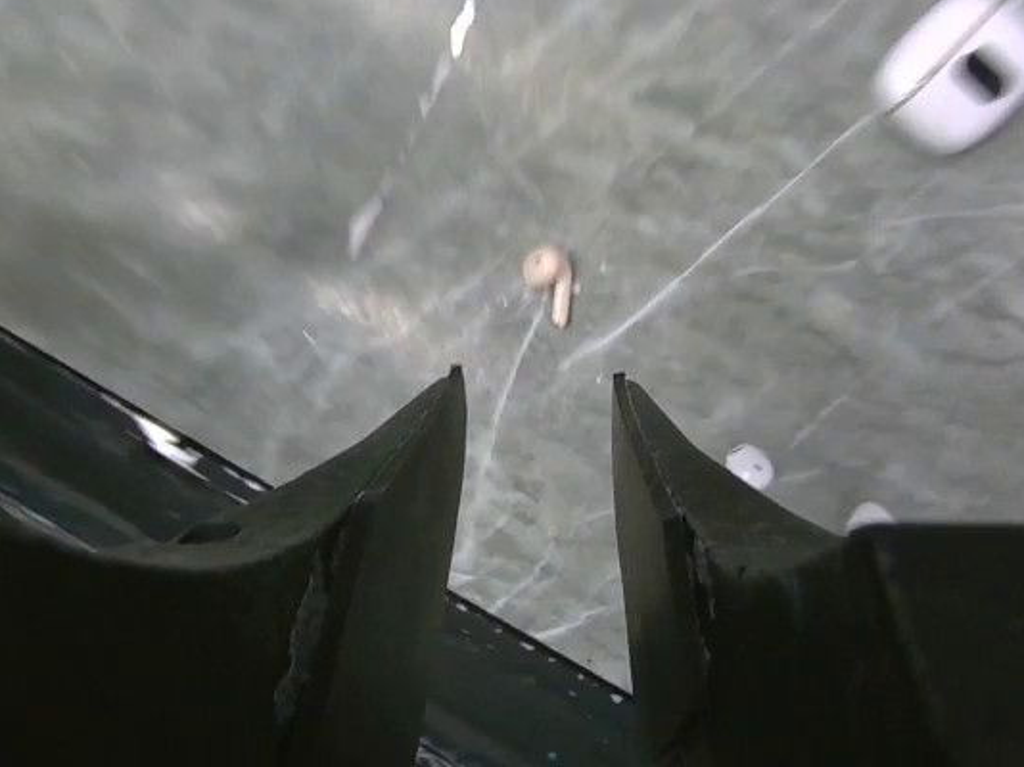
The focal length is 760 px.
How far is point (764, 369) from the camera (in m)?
0.29
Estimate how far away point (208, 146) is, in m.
0.31
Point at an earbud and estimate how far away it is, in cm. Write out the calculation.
Position in the image: (549, 278)
Edge pixels: (546, 246), (553, 322)
Size in pixels = √((553 - 546)² + (322 - 246)²) = 76 px
Physical size ≈ 3.0 cm
Distance = focal length × physical size / size in pixels = 760 × 3.0 / 76 = 30.0 cm
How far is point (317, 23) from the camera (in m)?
0.30
